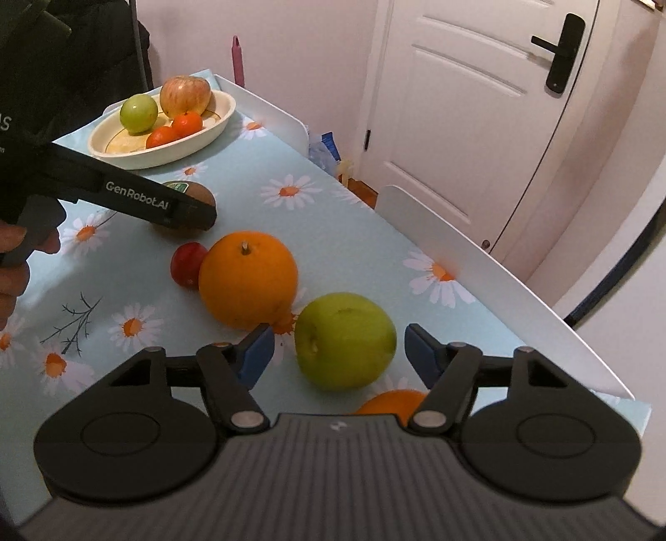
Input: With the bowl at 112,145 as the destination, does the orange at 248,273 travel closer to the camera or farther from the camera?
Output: Farther
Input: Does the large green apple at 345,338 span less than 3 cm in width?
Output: No
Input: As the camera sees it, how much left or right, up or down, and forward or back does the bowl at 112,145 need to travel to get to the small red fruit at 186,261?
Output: Right 19.9 cm / down 15.2 cm / back 12.4 cm
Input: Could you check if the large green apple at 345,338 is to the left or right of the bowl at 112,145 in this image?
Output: Right
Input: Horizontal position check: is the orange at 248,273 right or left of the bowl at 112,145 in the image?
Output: Right
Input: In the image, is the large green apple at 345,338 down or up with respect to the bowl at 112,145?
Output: Down
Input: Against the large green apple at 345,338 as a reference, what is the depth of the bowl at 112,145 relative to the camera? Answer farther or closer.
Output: Farther
